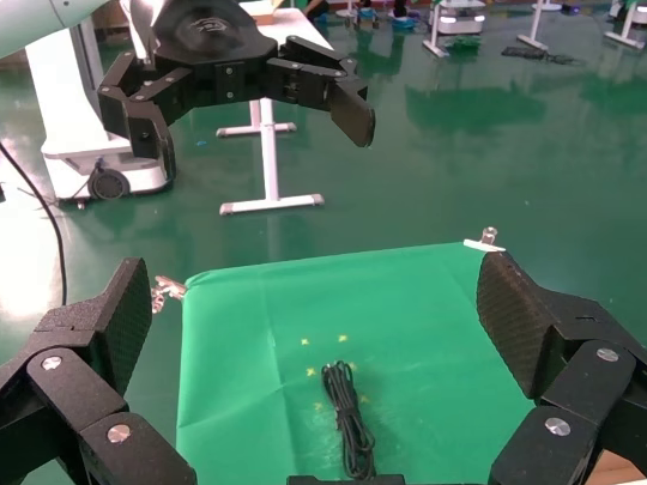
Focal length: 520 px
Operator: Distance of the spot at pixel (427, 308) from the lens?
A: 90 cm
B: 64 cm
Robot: A
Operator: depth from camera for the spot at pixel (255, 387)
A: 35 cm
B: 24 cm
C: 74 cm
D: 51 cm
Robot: C
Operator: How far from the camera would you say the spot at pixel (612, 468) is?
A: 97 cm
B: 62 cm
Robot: B
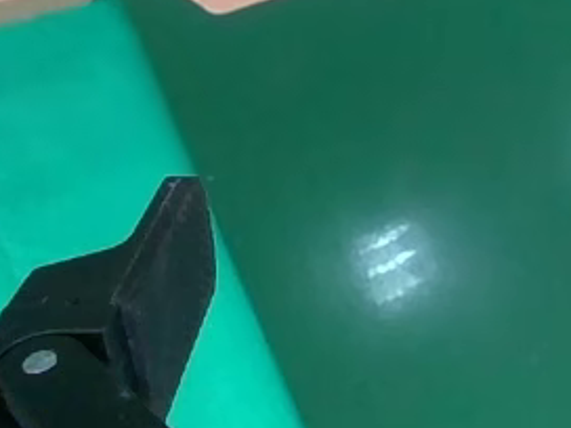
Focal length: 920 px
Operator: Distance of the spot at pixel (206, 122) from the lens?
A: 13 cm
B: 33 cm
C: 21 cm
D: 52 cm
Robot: D
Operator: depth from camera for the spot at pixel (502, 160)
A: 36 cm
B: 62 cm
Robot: B
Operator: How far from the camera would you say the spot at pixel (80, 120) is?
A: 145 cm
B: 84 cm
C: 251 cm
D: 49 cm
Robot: D
